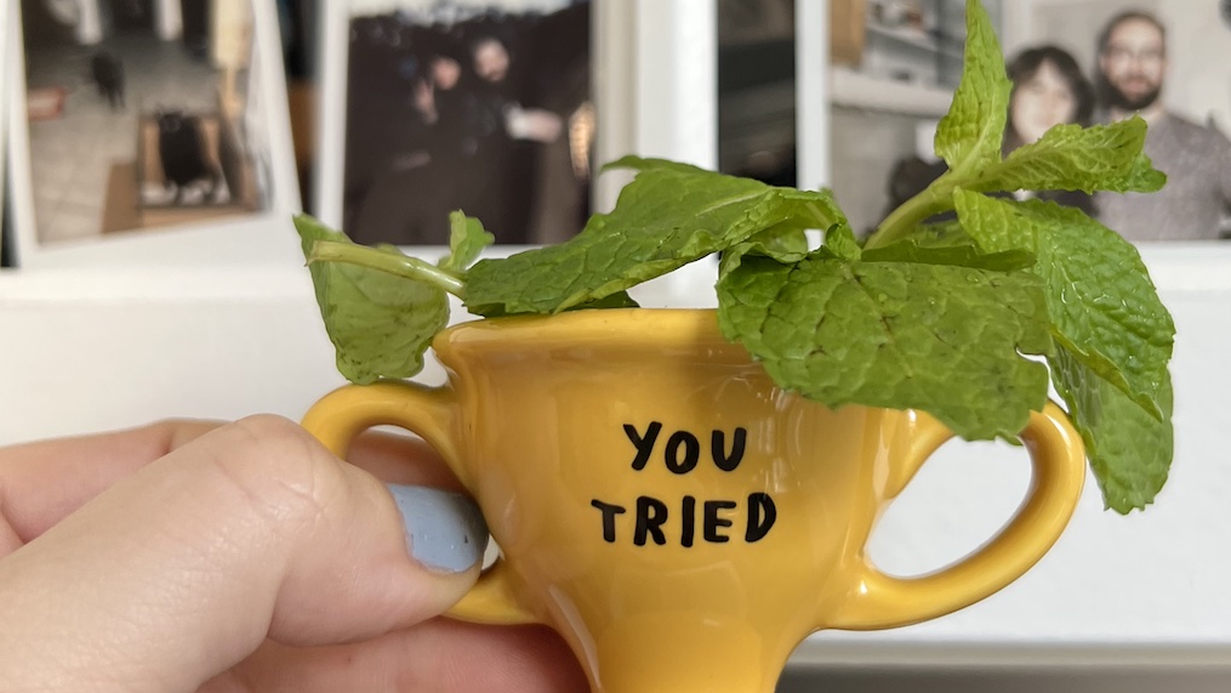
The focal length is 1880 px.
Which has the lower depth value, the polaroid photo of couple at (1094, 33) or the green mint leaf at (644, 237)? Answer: The green mint leaf.
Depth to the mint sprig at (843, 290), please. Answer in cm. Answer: 23.3 cm.
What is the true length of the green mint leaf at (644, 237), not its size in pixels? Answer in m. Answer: 0.049 m.
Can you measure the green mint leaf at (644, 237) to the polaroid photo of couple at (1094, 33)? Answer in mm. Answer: 143 mm.
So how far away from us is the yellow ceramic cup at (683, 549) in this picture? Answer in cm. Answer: 24.8 cm.
